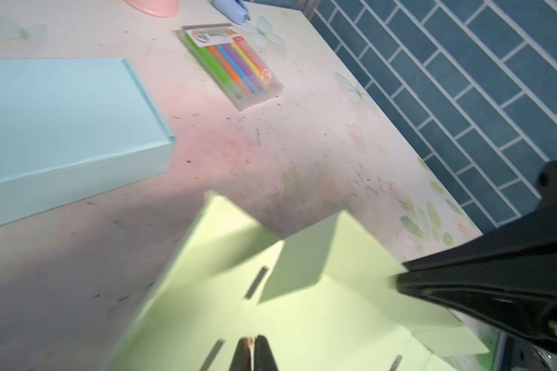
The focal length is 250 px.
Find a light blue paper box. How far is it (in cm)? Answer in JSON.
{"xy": [27, 135], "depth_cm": 17.5}
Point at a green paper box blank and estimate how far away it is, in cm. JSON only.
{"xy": [330, 312], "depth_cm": 16.1}
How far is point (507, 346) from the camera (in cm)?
35.8
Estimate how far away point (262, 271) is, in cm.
14.1
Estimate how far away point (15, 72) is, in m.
0.19
